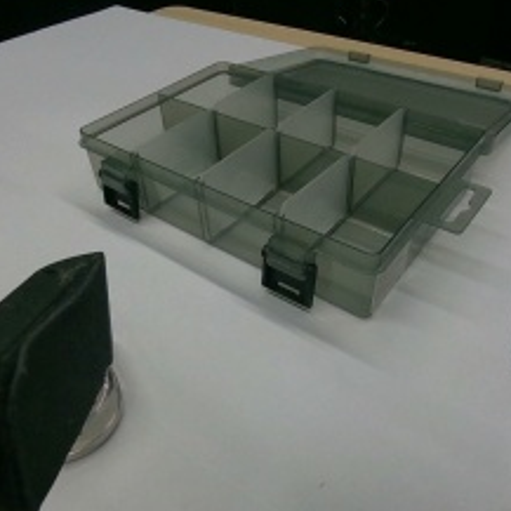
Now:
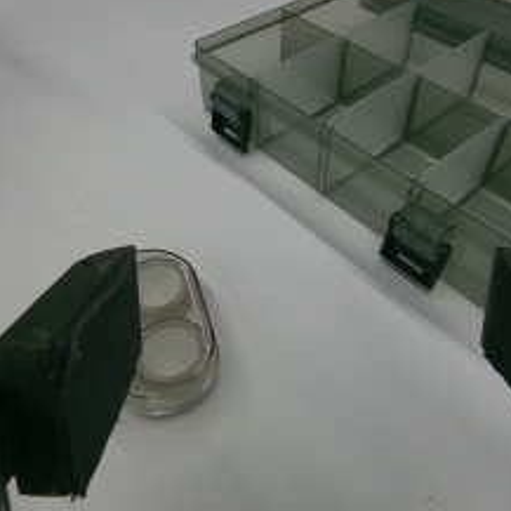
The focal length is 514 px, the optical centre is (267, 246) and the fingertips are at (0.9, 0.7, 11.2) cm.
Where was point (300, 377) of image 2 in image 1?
[198, 403]
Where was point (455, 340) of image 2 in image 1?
[338, 347]
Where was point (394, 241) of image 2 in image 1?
[271, 271]
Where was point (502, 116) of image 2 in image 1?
[347, 153]
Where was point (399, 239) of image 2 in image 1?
[273, 267]
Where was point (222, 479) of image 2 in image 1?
[134, 505]
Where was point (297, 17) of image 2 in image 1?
[173, 99]
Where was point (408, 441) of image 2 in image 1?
[300, 441]
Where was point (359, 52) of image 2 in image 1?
[227, 120]
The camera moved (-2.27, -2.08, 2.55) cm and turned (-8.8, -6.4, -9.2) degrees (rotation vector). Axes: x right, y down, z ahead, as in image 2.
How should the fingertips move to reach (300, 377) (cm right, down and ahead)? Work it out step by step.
In image 1: (198, 403)
Lens distortion: small
Without the rotation = (198, 403) rotated by (8.8, 6.4, 9.2) degrees = (240, 311)
Shift in y = 311 - 377 = -66 px
Pixels from centre = 311 - 246 = 65 px
Depth = (focal length × move down - pixels from centre × move ahead) / shift = (514 × (-2.08) - 65 × 2.55) / (-66) = (-1069.12 - 165.75) / (-66) = -1234.87 / (-66) = 18.7 cm
Right of the camera = (x - centre x) × depth / focal length = (300 - 267) × 18.7 / 514 = 1.2 cm
Down from the camera = (y - centre y) × depth / focal length = (377 - 246) × 18.7 / 514 = 4.8 cm
From the fingertips = (right, down, depth) - fingertips = (1.2, 4.8, 18.7) - (0.9, 0.7, 11.2) = (0.3, 4.1, 7.5) cm
Would the fingertips close on that exact spot? no
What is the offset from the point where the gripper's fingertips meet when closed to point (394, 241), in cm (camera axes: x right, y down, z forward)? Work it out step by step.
In image 1: (271, 271)
Lens distortion: small
Without the rotation = (271, 271) rotated by (8.8, 6.4, 9.2) degrees = (331, 197)
Shift in x = 331 - 394 = -63 px
Pixels from centre = 331 - 267 = 64 px
Depth = (focal length × move right - pixels from centre × move ahead) / shift = (514 × (-2.27) - 64 × 2.55) / (-63) = (-1166.78 - 163.2) / (-63) = -1329.98 / (-63) = 21.1 cm
Right of the camera = (x - centre x) × depth / focal length = (394 - 267) × 21.1 / 514 = 5.2 cm
Down from the camera = (y - centre y) × depth / focal length = (241 - 246) × 21.1 / 514 = -0.2 cm
From the fingertips = (right, down, depth) - fingertips = (5.2, -0.2, 21.1) - (0.9, 0.7, 11.2) = (4.3, -0.9, 9.9) cm
Would the fingertips close on that exact spot? no
